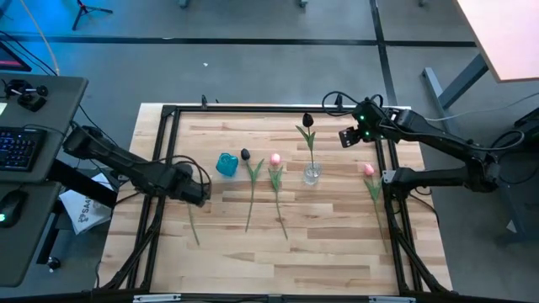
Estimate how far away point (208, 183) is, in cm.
89.9
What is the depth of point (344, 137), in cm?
84.8
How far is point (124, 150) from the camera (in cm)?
70.2
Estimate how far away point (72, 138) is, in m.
0.703
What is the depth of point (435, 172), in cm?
82.1
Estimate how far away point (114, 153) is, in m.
0.690
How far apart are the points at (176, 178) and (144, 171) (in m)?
0.084
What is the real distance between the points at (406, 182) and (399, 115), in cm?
28.4
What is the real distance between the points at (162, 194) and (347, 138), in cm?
63.0
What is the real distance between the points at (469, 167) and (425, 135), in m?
0.134
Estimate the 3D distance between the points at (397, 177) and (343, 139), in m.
0.250
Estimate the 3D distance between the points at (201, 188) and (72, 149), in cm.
34.6
